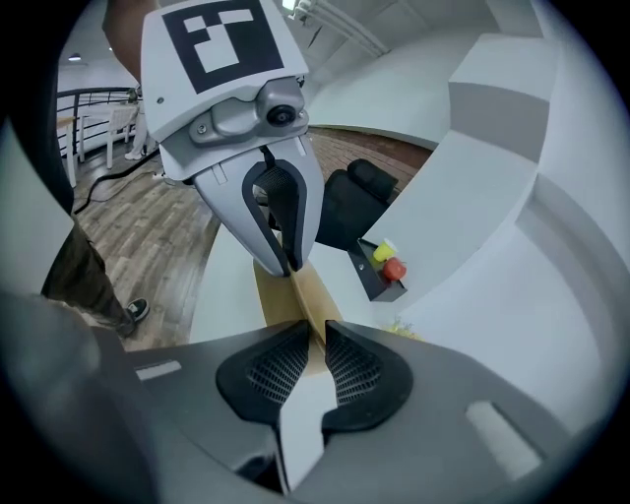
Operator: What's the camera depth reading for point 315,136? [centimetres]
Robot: Roughly 259.5 cm from the viewpoint.
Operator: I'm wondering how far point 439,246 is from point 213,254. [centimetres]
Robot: Just about 67.2 cm.
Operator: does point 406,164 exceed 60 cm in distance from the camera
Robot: Yes.
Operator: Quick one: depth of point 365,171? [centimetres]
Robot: I'd estimate 85.0 cm.
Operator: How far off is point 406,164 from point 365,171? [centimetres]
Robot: The distance is about 29.8 cm.
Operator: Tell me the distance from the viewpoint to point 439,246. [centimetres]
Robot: 43.2 cm or so.
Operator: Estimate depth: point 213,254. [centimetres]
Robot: It's roughly 29.3 cm from the lens.
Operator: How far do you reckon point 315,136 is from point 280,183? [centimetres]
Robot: approx 335.1 cm
